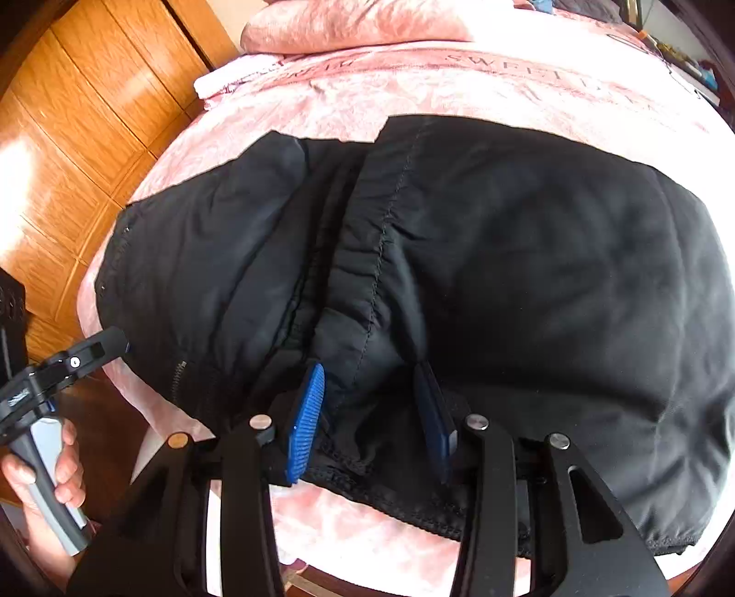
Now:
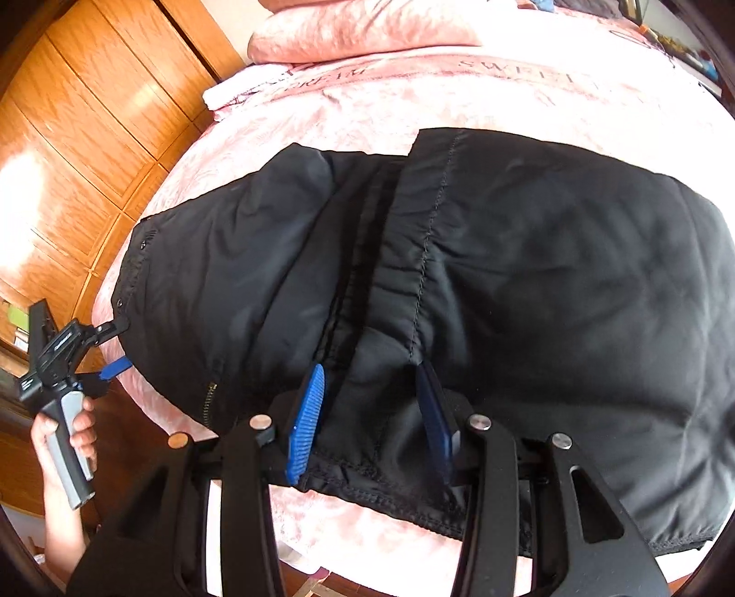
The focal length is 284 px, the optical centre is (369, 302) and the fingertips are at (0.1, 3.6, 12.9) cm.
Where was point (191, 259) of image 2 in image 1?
[169, 243]
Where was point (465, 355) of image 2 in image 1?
[421, 337]
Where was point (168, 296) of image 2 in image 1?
[146, 279]
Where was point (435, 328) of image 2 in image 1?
[392, 309]
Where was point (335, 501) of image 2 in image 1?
[320, 495]
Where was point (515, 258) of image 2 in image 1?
[473, 241]
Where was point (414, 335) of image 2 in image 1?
[371, 316]
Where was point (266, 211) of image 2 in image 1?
[242, 196]
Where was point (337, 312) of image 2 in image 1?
[300, 292]
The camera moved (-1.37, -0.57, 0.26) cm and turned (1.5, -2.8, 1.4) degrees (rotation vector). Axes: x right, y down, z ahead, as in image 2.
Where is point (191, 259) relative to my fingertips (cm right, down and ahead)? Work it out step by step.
Match in image 1: (169, 243)
Lens distortion: too large to triangulate
Estimated depth ~ 21.9 cm
Right of the camera ~ -16.1 cm
Down from the camera ~ -3.9 cm
From the fingertips = (right, down, depth) - fingertips = (-16.1, -3.9, 21.9) - (0.1, 3.6, 12.9) = (-16.2, -7.5, 9.0) cm
Between the fingers? no
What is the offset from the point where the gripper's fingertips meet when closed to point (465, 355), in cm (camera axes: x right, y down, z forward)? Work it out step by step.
Match in image 1: (421, 337)
Lens distortion: too large to triangulate
Estimated depth ~ 11.5 cm
Right of the camera ~ 4.1 cm
Down from the camera ~ 2.3 cm
From the fingertips = (right, down, depth) - fingertips = (4.1, 2.3, 11.5) - (0.1, 3.6, 12.9) = (4.0, -1.3, -1.4) cm
Between the fingers? maybe
